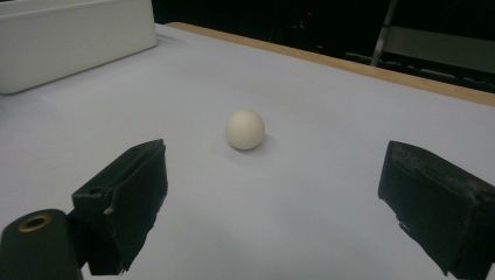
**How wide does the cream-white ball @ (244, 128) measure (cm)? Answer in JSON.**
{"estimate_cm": 3.8}

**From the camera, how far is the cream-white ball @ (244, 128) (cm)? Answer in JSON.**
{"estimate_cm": 24.3}

